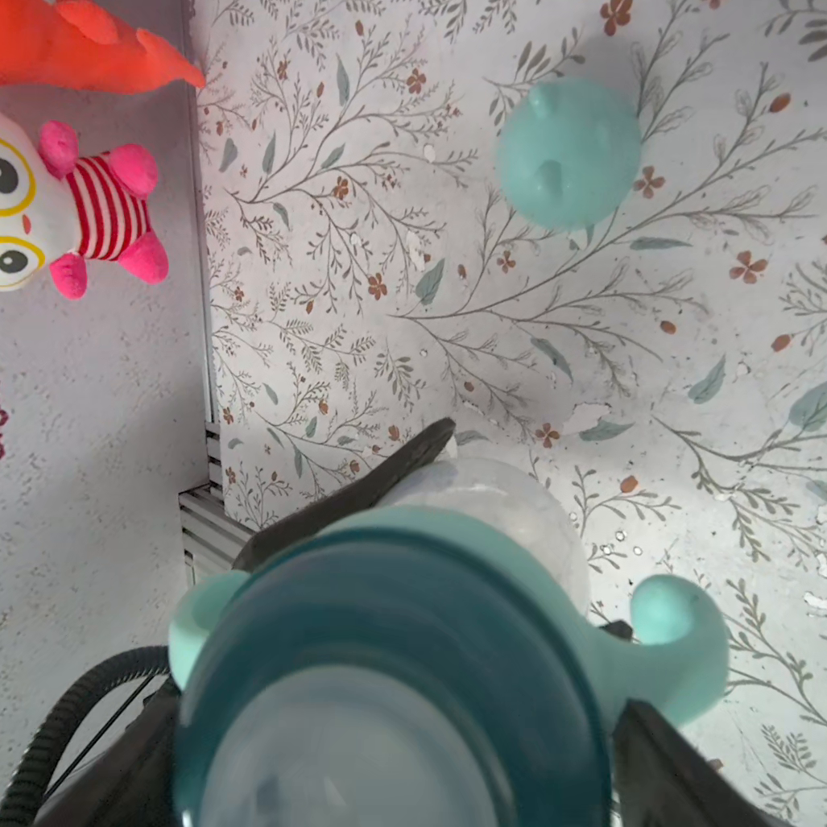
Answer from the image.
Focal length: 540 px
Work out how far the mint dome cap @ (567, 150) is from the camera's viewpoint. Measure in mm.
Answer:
252 mm
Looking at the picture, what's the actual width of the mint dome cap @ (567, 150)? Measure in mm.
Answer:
70 mm
